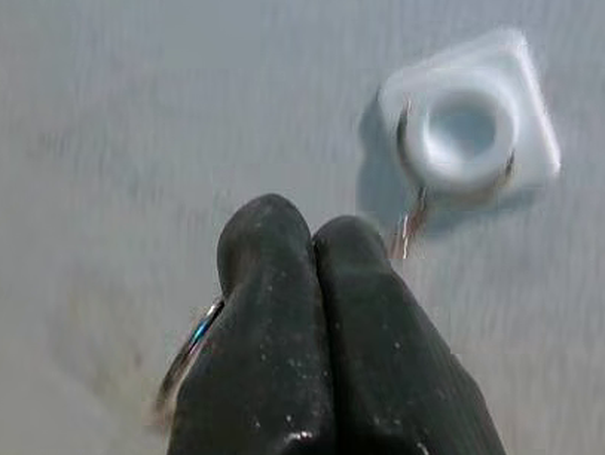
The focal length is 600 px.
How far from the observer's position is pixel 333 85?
0.180 meters

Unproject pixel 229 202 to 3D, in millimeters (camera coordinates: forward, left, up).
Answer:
(200, 24, 8)

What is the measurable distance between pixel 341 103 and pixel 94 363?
143 mm

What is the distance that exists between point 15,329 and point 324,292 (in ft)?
0.727

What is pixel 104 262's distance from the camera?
0.227 m

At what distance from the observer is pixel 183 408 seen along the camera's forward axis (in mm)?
62

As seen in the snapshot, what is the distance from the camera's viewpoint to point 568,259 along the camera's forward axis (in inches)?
6.27

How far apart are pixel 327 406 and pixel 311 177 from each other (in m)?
0.131

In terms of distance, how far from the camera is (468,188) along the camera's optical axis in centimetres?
16.6

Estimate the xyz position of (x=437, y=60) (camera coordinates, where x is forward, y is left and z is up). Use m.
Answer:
(0.166, -0.036, 0.045)

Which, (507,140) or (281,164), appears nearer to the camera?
(507,140)

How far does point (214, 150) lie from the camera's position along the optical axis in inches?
7.89

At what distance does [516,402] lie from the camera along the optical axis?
16.9 centimetres

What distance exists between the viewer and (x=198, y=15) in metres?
0.197

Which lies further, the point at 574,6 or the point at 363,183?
the point at 363,183

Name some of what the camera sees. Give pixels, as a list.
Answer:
- metal key ring (185, 357)

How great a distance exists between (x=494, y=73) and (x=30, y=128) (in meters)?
0.177

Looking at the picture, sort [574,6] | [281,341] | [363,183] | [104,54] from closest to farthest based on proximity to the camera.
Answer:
[281,341]
[574,6]
[363,183]
[104,54]
